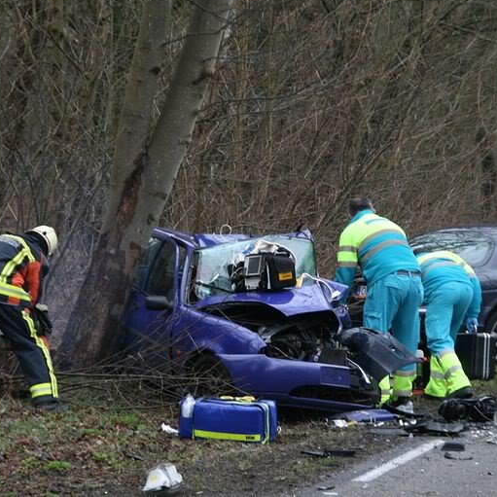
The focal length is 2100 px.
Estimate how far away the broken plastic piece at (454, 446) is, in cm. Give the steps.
Endpoints: (441, 447), (465, 448)
True size ≈ 18.9 cm
Size in pixels = √((465 - 441)² + (448 - 447)²) = 24 px
Depth = focal length · true size / size in pixels = 2100 · 18.9 / 24 = 1653.8 cm
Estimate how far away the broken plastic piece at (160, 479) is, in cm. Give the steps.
Endpoints: (145, 480), (183, 480)
True size ≈ 23.7 cm
Size in pixels = 183 - 145 = 38 px
Depth = focal length · true size / size in pixels = 2100 · 23.7 / 38 = 1309.7 cm
